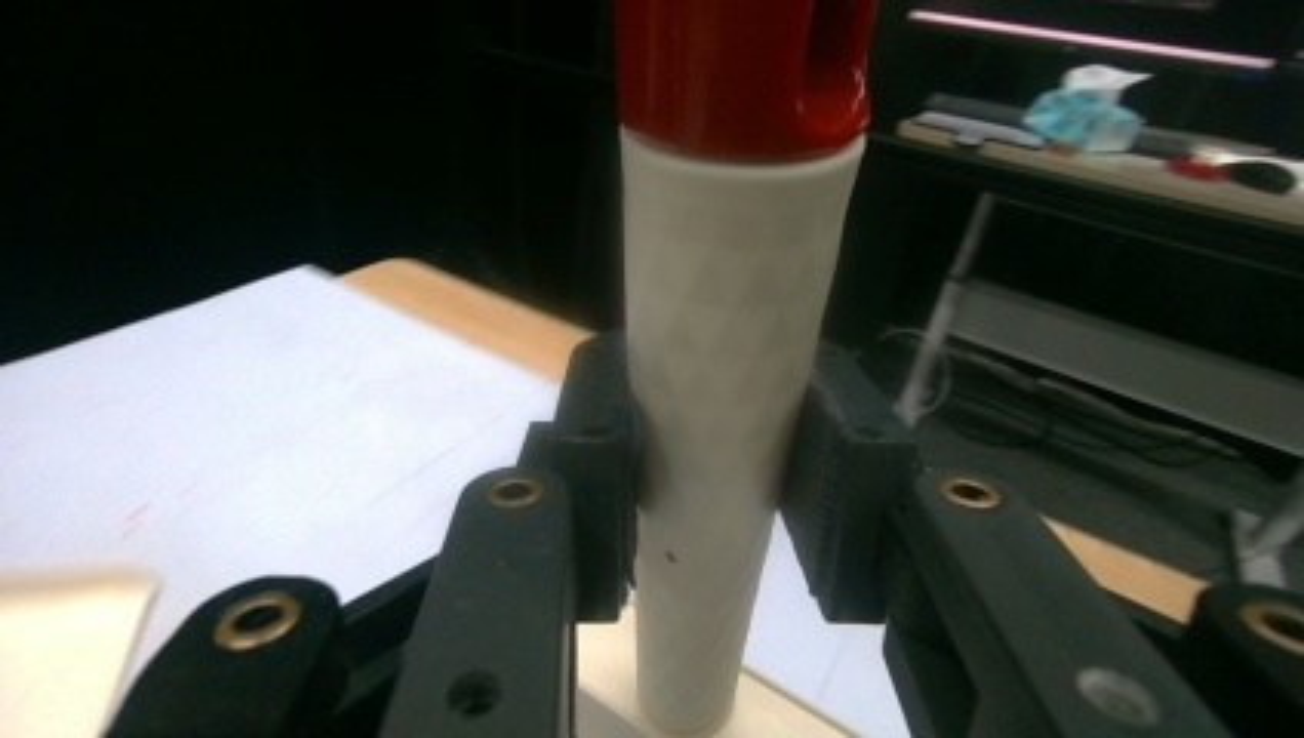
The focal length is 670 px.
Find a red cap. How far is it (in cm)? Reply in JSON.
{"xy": [739, 72], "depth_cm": 5.5}
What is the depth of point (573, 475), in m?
0.08
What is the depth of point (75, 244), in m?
0.91
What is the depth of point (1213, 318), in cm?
133.1
